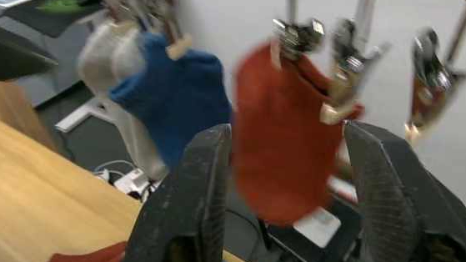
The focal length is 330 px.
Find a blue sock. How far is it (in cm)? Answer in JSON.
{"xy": [157, 90], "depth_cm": 24.1}
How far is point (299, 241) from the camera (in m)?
0.918
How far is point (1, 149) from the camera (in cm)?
41.3
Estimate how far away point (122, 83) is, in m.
0.240
